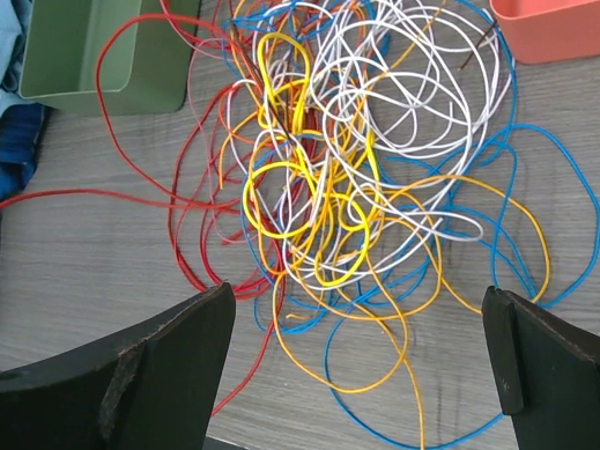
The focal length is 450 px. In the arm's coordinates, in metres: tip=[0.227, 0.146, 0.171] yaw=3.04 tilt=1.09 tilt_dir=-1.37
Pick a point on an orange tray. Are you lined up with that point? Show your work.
Orange tray: at (556, 13)
Going straight down, the gripper lands at: (479, 302)
Gap right in the image ~ 0.057 m
Gap up in the image ~ 0.142 m
Image right, in the arm's axes = (cos(yaw), sin(yaw)) = (cos(3.04), sin(3.04)) = (-0.995, 0.101)
Image up, in the arm's axes = (-sin(yaw), cos(yaw)) = (-0.101, -0.995)
Move = gap right * image right + gap up * image up = 0.057 * (-0.995, 0.101) + 0.142 * (-0.101, -0.995) = (-0.071, -0.136) m
New position = tip + move = (0.227, 0.146) + (-0.071, -0.136) = (0.156, 0.010) m
Length of the move = sqrt((-0.071)**2 + (-0.136)**2) = 0.153 m
Lined up (within 0.02 m)? 0.153 >= 0.02, so no
